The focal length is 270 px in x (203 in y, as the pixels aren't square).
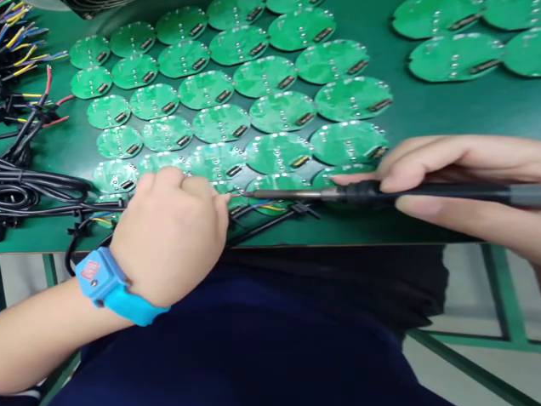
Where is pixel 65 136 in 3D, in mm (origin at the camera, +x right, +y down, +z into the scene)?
(-177, -88, 217)

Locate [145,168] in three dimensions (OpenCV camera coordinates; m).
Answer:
(-0.094, -0.040, 0.231)

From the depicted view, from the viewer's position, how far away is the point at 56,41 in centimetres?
21.4

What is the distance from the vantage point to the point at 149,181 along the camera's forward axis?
187mm

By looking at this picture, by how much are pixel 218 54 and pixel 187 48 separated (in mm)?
28

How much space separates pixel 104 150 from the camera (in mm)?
223

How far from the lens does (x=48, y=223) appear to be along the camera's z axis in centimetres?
21.8

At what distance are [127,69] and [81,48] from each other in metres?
0.06

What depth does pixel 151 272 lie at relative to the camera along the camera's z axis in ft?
0.50

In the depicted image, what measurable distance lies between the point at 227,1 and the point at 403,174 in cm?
22.9

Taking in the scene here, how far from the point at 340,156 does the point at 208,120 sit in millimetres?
101

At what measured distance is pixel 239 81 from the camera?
24.7 cm

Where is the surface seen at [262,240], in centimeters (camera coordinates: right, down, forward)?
(-0.5, 4.0, 25.6)

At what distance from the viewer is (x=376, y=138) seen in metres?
0.27

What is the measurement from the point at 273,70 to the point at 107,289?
25.2cm

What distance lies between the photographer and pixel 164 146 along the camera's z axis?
234 millimetres

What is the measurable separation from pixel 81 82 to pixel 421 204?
10.82 inches

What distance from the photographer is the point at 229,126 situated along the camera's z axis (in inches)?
9.70
